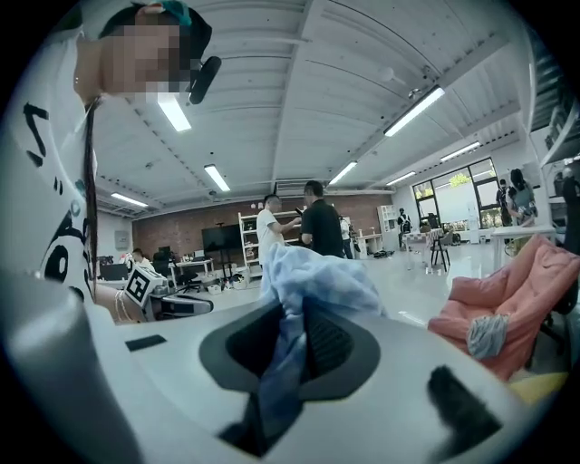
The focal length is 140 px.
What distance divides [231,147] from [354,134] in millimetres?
2459

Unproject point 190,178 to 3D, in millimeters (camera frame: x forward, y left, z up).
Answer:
(2765, 2539, 1256)

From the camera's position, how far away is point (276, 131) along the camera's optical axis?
6.793ft

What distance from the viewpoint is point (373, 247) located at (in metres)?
4.821

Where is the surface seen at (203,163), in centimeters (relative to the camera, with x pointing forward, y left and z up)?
(248.8, 198.2, 145.7)

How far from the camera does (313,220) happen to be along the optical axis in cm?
123.5

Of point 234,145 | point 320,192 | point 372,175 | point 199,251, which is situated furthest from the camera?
point 372,175

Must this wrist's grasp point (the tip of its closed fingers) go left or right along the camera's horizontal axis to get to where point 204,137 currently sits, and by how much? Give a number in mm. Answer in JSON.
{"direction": "left", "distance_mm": 1503}

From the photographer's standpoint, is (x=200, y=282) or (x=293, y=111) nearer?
(x=293, y=111)

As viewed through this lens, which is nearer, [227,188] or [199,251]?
[227,188]

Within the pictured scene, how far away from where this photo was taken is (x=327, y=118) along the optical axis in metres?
1.855

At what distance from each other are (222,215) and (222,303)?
285.8 centimetres

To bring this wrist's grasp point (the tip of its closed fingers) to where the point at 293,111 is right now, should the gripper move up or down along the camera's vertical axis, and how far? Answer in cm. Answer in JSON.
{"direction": "up", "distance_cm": 184.9}

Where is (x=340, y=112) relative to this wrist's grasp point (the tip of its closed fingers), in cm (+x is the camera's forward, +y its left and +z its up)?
(162.9, -76.5, 195.7)

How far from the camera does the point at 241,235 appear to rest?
149.36 inches

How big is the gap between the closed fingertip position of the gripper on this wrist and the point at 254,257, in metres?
4.030

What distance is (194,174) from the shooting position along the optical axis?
278.2cm

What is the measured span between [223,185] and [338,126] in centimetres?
278.4

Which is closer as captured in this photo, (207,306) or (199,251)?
(207,306)

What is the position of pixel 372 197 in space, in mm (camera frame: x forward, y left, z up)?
(5259, -3352, 1400)

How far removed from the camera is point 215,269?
388.1cm

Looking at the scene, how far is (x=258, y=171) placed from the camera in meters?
3.360

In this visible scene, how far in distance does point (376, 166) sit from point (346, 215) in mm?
2034

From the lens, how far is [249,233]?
4.031 meters

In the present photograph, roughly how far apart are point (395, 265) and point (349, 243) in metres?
1.463

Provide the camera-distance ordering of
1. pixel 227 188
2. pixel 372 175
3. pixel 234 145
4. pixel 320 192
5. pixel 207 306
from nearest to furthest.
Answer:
pixel 207 306 → pixel 320 192 → pixel 234 145 → pixel 227 188 → pixel 372 175

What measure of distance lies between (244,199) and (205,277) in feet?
8.824
